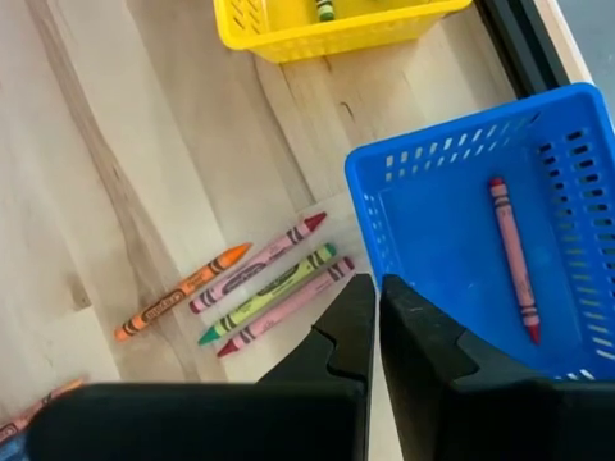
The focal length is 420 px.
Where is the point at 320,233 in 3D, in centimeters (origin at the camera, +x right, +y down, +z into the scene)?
(0.8, 0.2, 23.5)

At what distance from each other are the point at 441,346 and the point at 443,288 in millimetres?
166

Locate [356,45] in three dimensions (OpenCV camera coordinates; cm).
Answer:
(2.6, -9.8, 21.9)

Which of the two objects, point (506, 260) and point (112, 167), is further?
point (112, 167)

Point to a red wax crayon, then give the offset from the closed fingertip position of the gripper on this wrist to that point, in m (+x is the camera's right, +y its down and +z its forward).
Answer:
(513, 260), offset (0.089, -0.002, 0.106)

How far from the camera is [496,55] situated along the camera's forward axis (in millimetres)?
224

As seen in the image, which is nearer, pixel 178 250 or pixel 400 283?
pixel 400 283

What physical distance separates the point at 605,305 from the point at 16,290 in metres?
0.325

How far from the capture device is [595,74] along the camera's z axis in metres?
0.965

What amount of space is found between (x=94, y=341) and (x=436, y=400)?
0.796 ft

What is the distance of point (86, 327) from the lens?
10.05 inches

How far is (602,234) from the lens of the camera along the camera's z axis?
18.0cm

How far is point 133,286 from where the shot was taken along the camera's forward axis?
0.825 ft

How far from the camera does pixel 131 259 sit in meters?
0.252

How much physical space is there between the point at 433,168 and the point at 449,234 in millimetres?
38

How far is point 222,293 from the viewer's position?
0.240 m

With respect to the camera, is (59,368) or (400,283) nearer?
(400,283)

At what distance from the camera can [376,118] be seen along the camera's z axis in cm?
23.3
